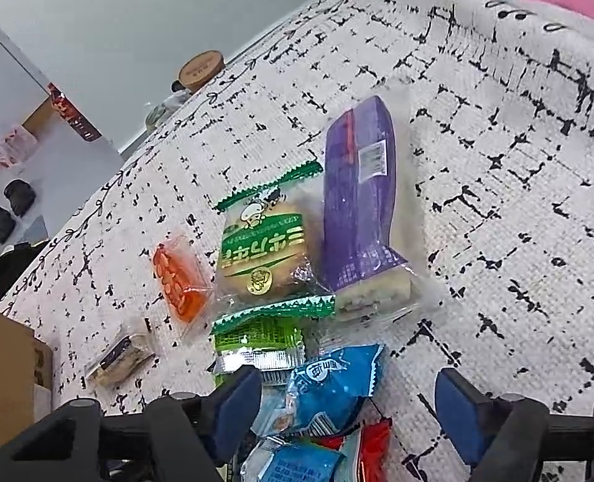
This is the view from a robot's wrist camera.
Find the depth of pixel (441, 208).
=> 220 millimetres.
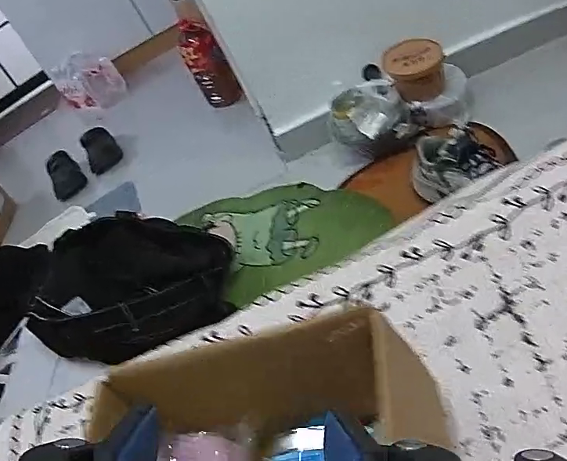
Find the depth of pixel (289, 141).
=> 1398 millimetres.
